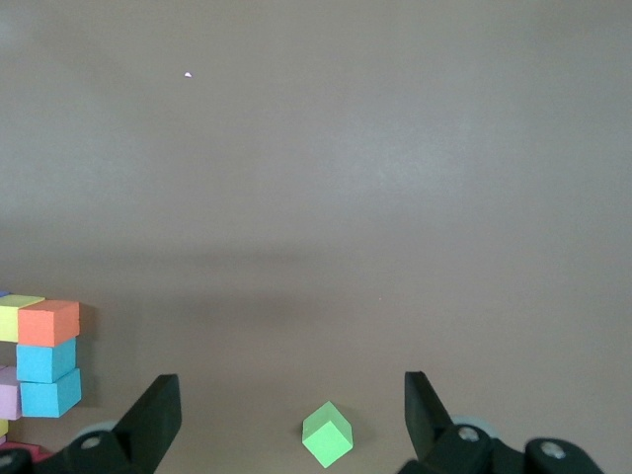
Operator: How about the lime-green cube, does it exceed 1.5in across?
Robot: Yes
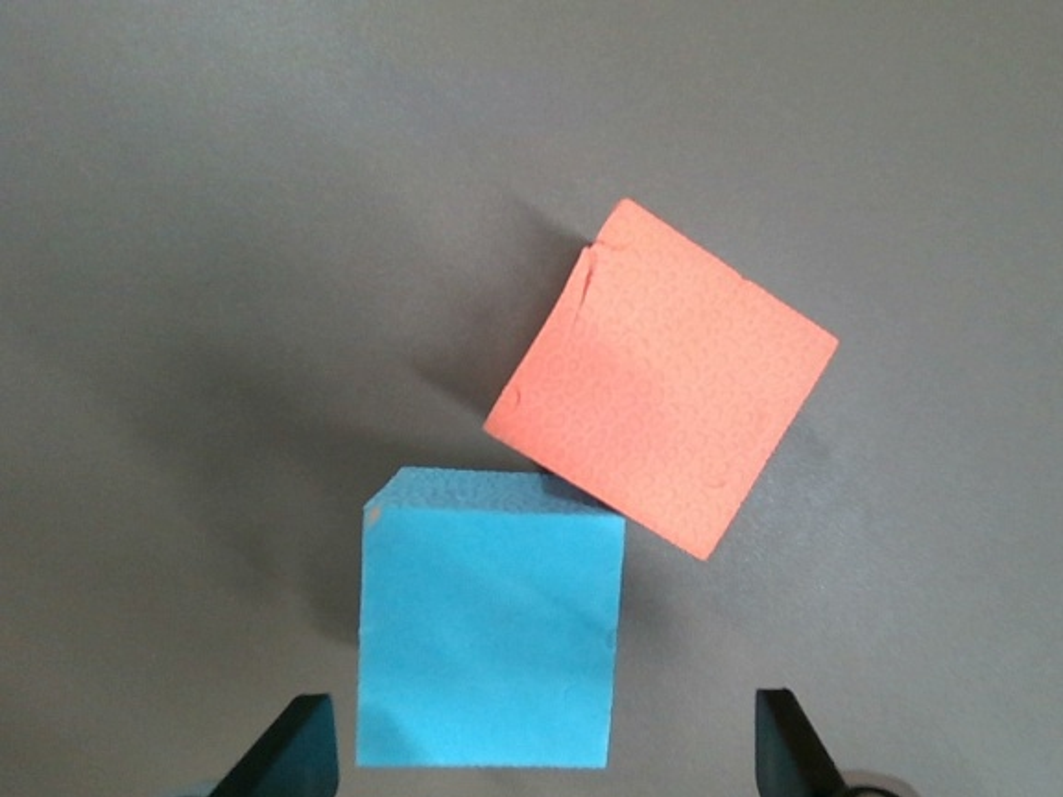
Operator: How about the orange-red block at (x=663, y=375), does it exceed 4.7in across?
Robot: No
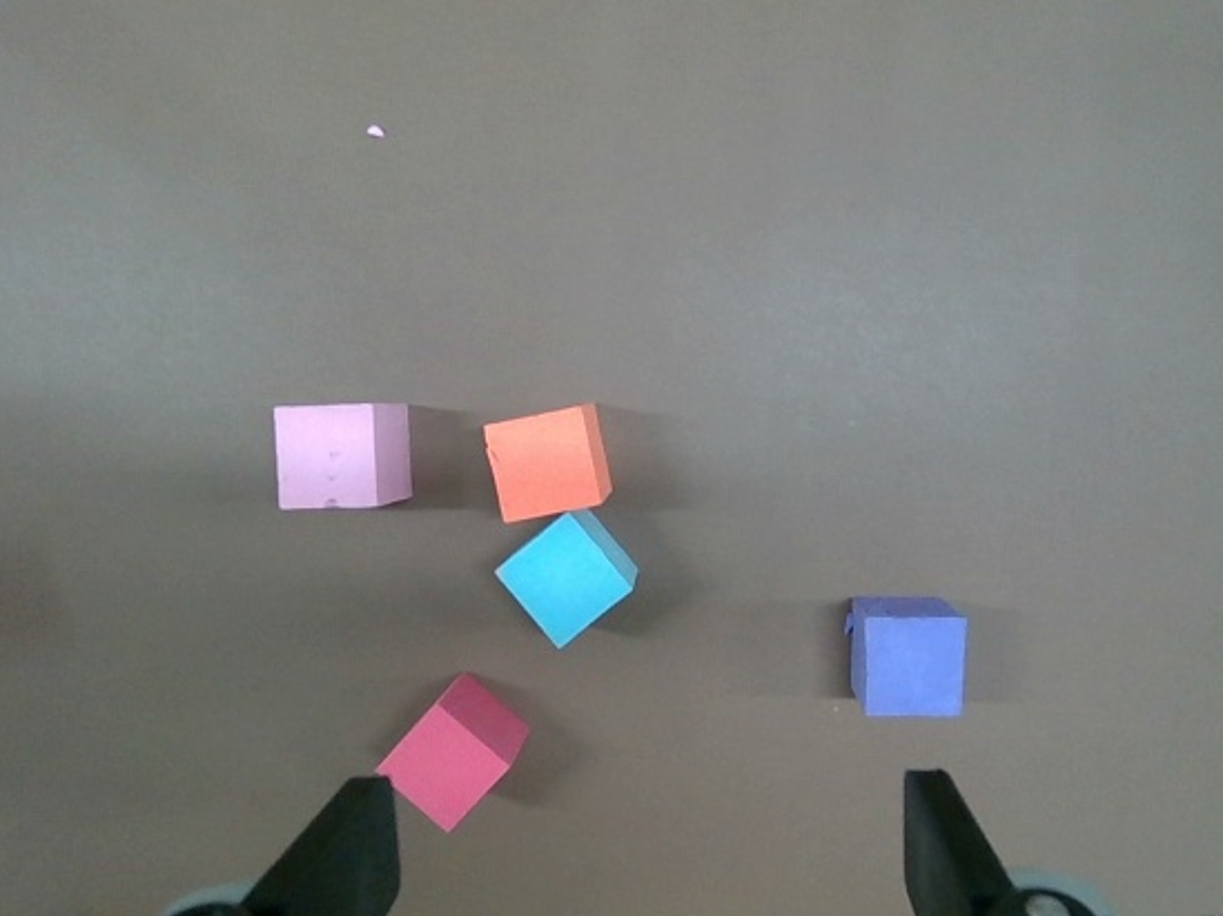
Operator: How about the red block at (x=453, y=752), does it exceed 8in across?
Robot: No
